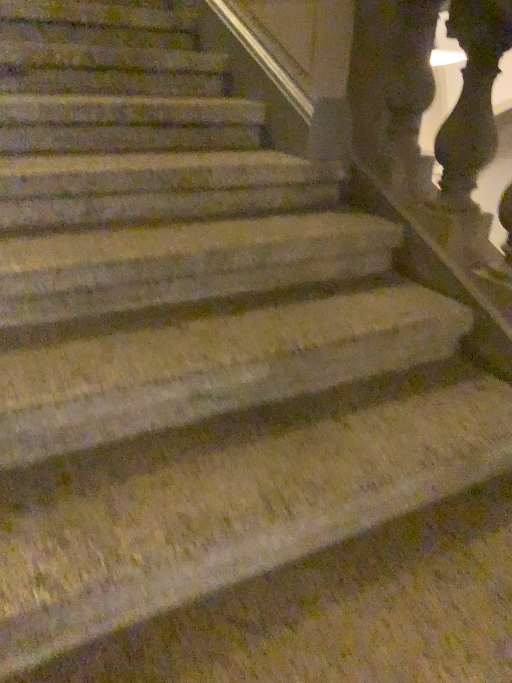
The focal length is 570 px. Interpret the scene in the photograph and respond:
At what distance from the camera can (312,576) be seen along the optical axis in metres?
1.07

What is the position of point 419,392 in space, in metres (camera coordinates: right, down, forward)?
(0.42, 0.15, 1.46)

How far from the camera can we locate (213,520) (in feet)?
3.40

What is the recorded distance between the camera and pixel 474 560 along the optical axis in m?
1.15

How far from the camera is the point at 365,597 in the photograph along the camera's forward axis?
3.49ft

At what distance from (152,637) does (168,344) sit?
1.94ft

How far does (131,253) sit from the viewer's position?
4.77 ft

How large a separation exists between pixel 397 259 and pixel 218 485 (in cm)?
100

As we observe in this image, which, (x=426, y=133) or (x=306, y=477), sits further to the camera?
(x=426, y=133)

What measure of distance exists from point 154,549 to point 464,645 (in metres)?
0.56

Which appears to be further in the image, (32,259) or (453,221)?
(453,221)

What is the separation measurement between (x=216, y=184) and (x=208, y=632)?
51.1 inches

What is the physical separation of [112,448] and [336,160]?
1.31m

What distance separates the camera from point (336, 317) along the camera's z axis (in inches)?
58.0

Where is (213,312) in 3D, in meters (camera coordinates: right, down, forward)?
(-0.11, -0.06, 1.49)

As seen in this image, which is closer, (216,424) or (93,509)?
(93,509)

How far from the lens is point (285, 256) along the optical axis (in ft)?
5.43

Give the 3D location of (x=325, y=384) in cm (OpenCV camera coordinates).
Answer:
(18, 13, 147)

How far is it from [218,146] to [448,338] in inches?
38.7

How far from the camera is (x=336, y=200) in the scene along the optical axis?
2.00 meters

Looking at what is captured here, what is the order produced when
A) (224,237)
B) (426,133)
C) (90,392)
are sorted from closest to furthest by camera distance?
1. (90,392)
2. (224,237)
3. (426,133)

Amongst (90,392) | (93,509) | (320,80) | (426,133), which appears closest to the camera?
(93,509)

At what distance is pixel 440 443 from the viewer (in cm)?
128
